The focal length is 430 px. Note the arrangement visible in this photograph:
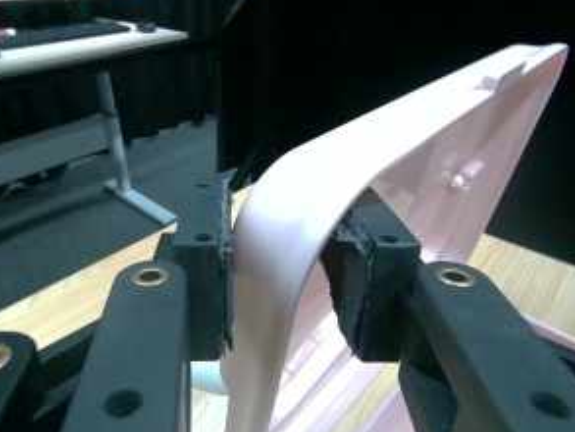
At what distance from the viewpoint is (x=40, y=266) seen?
1.473 metres

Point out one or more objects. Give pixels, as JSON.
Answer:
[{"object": "lid", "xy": [420, 148]}]

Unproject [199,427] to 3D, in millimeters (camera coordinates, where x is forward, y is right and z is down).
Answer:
(339, -72, 172)

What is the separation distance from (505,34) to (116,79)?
181.3cm

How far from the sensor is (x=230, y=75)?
1.450m

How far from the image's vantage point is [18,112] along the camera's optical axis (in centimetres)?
178.5

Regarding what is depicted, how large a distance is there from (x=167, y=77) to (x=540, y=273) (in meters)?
2.254

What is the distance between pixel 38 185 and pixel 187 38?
1198 millimetres

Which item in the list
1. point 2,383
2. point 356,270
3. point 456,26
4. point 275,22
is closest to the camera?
point 2,383

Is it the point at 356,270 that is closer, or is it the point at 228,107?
the point at 356,270

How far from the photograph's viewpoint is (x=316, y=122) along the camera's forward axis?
1.469 metres

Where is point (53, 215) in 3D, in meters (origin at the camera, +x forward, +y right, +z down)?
(1.753, -1.013, -0.004)

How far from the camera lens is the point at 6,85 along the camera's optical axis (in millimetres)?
962

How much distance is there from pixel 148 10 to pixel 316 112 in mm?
1260

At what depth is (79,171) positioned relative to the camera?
6.862ft

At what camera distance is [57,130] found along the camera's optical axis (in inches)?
62.47

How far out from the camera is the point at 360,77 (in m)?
1.281

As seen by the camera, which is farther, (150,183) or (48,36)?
(150,183)
